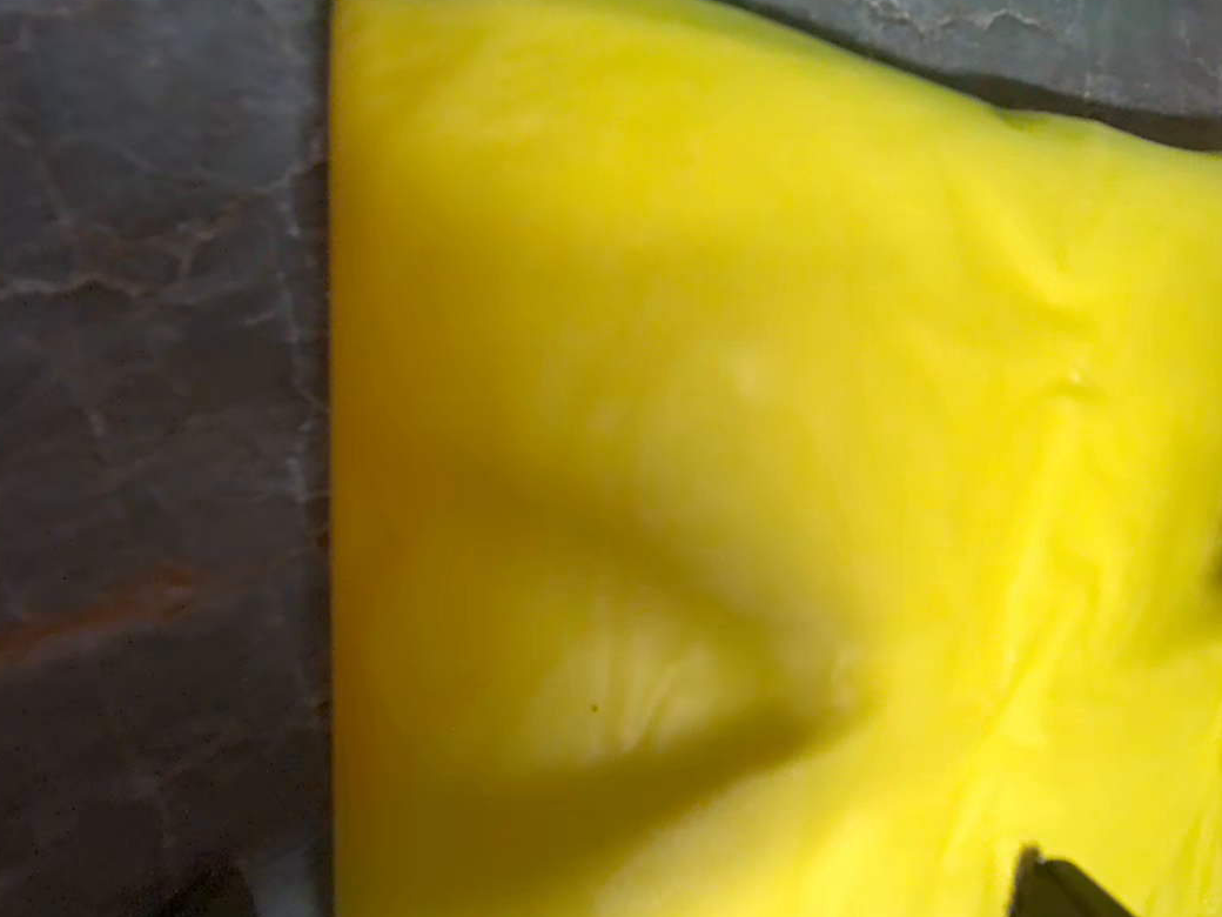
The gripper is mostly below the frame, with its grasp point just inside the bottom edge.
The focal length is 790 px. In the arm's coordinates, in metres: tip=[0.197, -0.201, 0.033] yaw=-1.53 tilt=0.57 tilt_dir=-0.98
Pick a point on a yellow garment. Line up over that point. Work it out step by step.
Yellow garment: at (843, 395)
Where the gripper would land: (593, 847)
Gap right in the picture ≈ 0.038 m
Gap up in the picture ≈ 0.054 m
Picture right, in the arm's axes = (cos(yaw), sin(yaw)) = (cos(-1.53), sin(-1.53)) = (0.041, -0.999)
Picture up, in the arm's axes = (-sin(yaw), cos(yaw)) = (0.999, 0.041)
Move = gap right · picture right + gap up · picture up = 0.038 · (0.041, -0.999) + 0.054 · (0.999, 0.041) = (0.056, -0.036) m
New position = tip + move = (0.197, -0.201) + (0.056, -0.036) = (0.253, -0.237) m
Length of the move = √(0.056² + (-0.036)²) = 0.067 m
Lined up before the move (within 0.02 m)? 0.067 ≥ 0.02, so no
